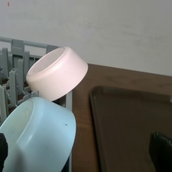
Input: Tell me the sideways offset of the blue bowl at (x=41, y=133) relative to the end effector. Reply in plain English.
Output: 32 millimetres left to line up with the blue bowl at (x=41, y=133).
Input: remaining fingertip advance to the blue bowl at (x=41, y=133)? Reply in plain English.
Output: 42 millimetres from the fingertips.
